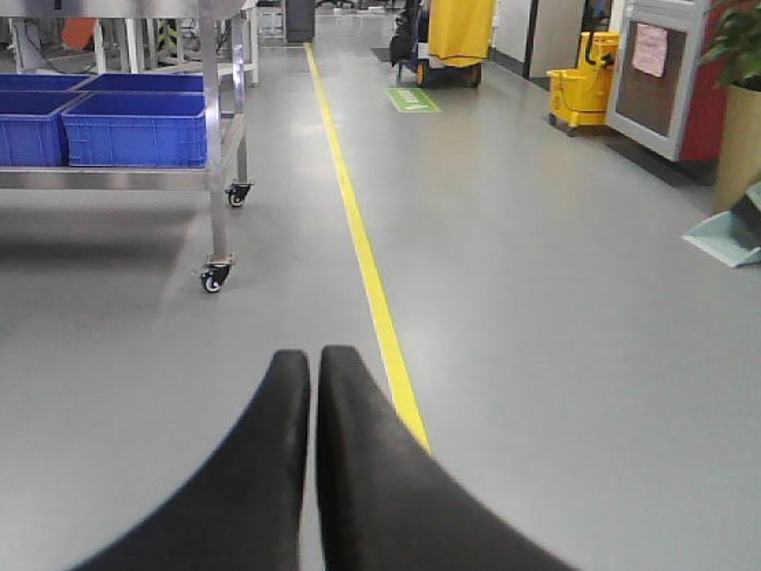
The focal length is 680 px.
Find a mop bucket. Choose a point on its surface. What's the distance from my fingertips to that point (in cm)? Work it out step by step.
Where the fingertips would meet: pixel (319, 393), depth ≈ 12.0 cm
Mop bucket: pixel (576, 95), depth ≈ 386.1 cm
Forward = object depth - fingertip depth = 386.1 - 12.0 = 374.1 cm
Right of the fingertips ≈ 145.9 cm
Down from the fingertips ≈ -75.7 cm
Distance = sqrt(forward^2 + right^2 + down^2) = sqrt(374.1^2 + 145.9^2 + (-75.7)^2) = 408.6 cm
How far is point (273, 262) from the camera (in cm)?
234.0
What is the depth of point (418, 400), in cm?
167.5
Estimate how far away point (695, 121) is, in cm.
302.8
